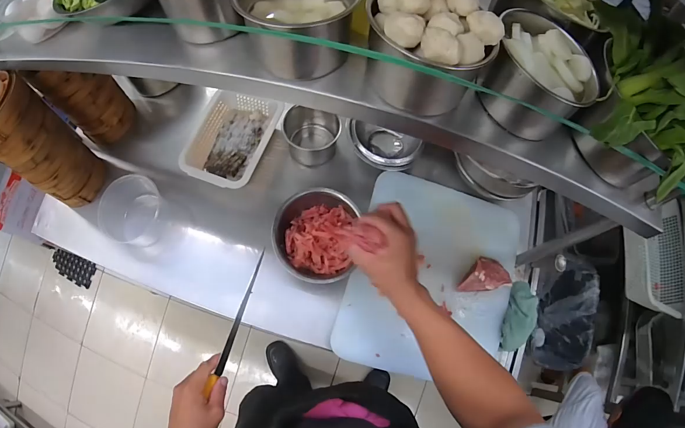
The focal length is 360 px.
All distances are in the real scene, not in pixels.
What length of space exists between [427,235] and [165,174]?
59.8 centimetres

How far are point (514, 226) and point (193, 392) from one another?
708 millimetres

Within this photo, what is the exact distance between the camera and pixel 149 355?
1336 mm

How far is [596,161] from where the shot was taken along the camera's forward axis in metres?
0.352

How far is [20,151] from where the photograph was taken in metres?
0.437

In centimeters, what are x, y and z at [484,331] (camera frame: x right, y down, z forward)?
(29.6, 23.0, 66.3)

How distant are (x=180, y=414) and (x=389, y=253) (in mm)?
386

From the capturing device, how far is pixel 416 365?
0.629 meters

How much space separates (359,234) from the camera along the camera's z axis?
511 mm

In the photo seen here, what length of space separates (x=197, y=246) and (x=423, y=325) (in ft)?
1.568

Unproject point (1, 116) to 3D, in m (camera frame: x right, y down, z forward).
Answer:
(-0.549, -0.176, 0.373)

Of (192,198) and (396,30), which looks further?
(192,198)

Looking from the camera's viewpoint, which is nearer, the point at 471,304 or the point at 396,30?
the point at 396,30

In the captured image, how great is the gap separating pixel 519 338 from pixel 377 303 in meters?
0.317

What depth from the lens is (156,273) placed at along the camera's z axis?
68.9 cm

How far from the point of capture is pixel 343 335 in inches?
25.38

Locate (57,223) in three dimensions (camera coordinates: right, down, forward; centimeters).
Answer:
(-68.5, 1.5, 67.1)

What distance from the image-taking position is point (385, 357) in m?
0.631

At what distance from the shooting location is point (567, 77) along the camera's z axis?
298mm

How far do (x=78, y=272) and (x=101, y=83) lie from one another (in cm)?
118.7
